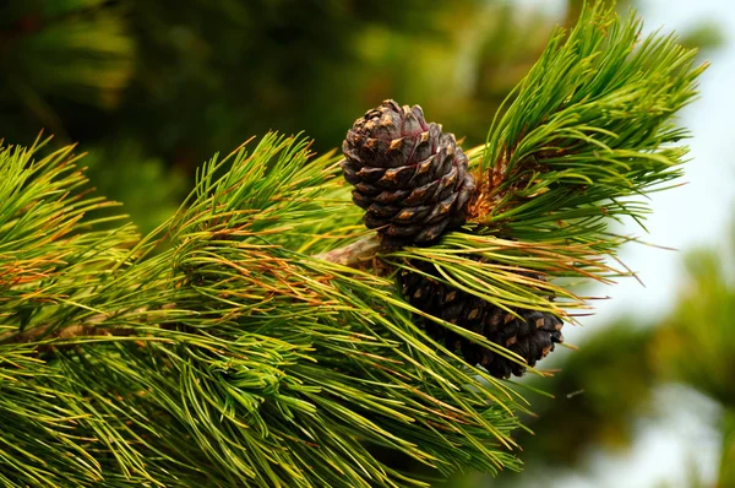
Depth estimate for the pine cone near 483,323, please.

Depth: 52.8 centimeters.

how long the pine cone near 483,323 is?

About 6.8 centimeters.

